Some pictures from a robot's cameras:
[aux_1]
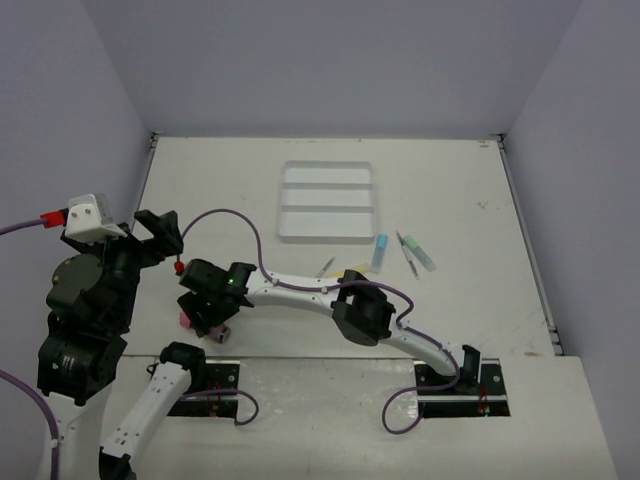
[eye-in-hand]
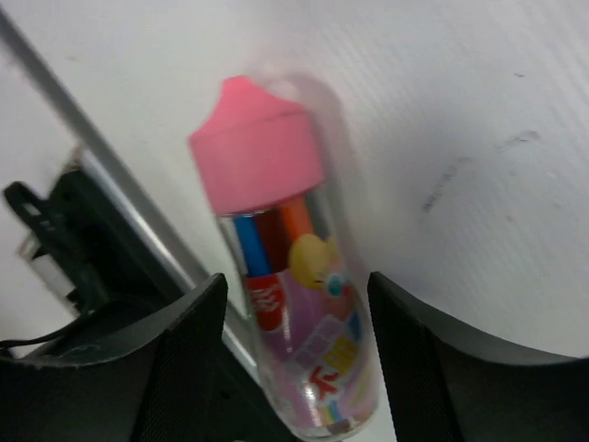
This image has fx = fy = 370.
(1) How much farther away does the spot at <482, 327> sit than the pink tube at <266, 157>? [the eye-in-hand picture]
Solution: Around 29 mm, I think.
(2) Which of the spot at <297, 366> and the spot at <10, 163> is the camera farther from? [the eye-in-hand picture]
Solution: The farther one is the spot at <10, 163>.
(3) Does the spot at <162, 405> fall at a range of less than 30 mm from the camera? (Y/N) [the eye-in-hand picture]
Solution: N.
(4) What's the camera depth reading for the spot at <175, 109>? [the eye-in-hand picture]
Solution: Its depth is about 158 mm.
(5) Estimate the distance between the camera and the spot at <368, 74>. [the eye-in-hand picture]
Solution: About 120 mm from the camera.
